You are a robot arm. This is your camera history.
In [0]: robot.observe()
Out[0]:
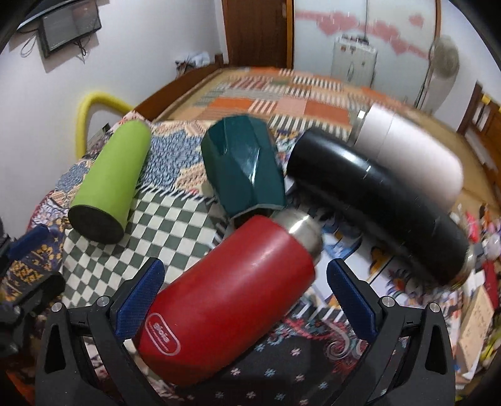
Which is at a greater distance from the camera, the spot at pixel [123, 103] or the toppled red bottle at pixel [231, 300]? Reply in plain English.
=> The spot at pixel [123, 103], by depth.
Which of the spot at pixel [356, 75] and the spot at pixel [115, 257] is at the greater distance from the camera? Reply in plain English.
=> The spot at pixel [356, 75], by depth.
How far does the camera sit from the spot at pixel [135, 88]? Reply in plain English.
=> Roughly 1.079 metres.
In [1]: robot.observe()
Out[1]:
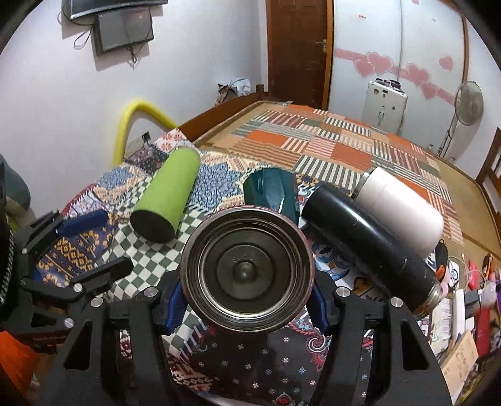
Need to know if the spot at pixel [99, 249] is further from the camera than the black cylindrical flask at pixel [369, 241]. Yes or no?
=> Yes.
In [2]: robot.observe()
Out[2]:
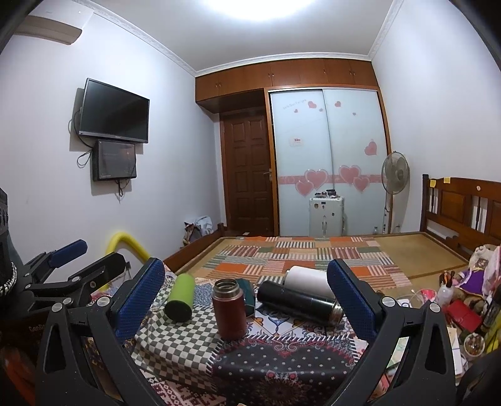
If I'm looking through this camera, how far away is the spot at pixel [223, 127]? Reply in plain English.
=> I'd say 3.040 metres.
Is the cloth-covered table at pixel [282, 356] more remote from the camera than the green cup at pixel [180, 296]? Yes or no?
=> No.
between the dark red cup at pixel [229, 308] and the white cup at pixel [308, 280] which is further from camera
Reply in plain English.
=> I think the white cup.
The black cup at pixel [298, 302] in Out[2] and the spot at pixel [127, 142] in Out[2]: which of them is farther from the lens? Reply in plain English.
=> The spot at pixel [127, 142] in Out[2], it's more distant.
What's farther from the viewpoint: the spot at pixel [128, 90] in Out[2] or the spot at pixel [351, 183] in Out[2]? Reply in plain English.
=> The spot at pixel [351, 183] in Out[2] lies farther out.
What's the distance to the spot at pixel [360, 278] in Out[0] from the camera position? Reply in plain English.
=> The camera is 0.133 metres from the spot at pixel [360, 278] in Out[0].
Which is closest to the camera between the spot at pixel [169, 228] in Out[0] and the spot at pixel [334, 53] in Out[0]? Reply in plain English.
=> The spot at pixel [169, 228] in Out[0] is in front.
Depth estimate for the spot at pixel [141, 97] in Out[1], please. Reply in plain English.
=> The spot at pixel [141, 97] in Out[1] sits about 1.023 metres away.
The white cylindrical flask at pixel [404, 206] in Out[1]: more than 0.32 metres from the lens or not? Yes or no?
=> No.
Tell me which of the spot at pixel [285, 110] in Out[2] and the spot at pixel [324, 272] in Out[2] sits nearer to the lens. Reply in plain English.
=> The spot at pixel [324, 272] in Out[2], it seems.
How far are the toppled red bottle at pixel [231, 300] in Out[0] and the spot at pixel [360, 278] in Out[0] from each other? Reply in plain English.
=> About 0.114 metres.
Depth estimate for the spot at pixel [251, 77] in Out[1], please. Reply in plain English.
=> Looks like 2.143 metres.
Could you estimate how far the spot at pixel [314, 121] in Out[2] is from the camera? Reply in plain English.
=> I'd say 2.082 metres.
